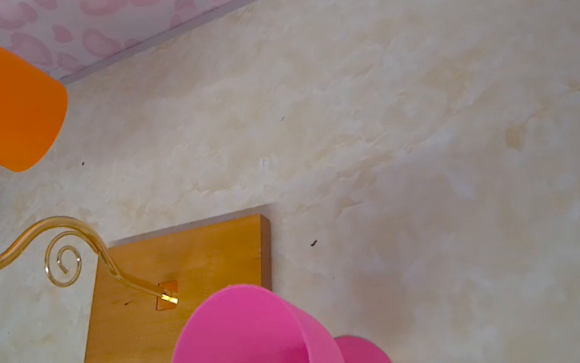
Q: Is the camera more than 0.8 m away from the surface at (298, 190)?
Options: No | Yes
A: No
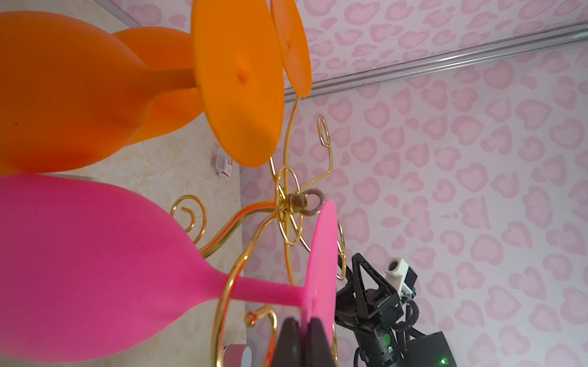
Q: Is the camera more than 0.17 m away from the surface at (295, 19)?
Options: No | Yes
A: Yes
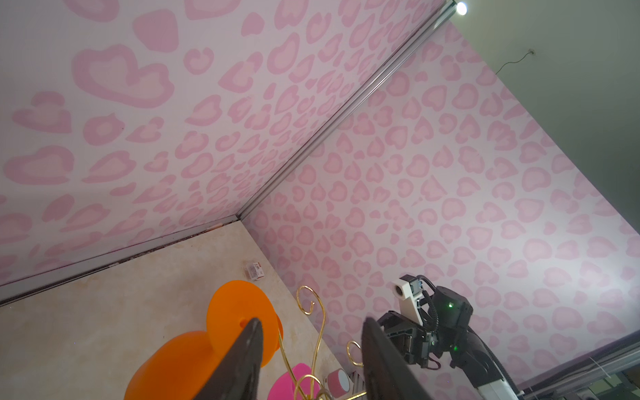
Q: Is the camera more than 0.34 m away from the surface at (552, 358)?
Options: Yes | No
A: Yes
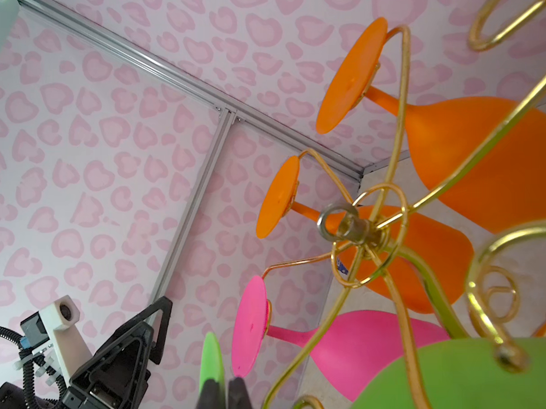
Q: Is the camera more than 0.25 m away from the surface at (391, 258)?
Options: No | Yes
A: No
